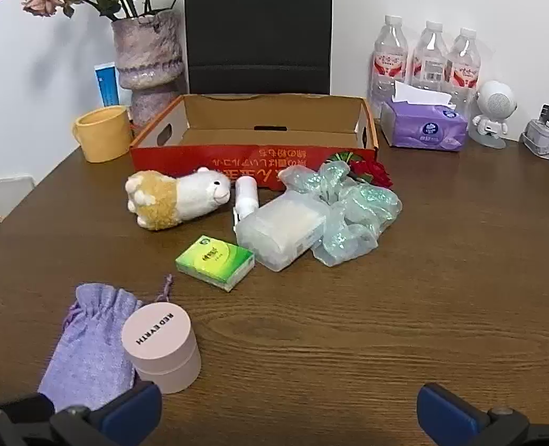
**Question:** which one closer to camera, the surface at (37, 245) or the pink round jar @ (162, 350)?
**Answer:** The pink round jar @ (162, 350).

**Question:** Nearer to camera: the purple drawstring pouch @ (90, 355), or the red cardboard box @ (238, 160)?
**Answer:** The purple drawstring pouch.

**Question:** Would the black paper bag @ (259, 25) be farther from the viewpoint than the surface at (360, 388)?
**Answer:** Yes.

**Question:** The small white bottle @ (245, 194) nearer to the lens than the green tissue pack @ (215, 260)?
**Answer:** No.

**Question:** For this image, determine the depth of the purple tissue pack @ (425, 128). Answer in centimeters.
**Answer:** Approx. 63.0 cm.

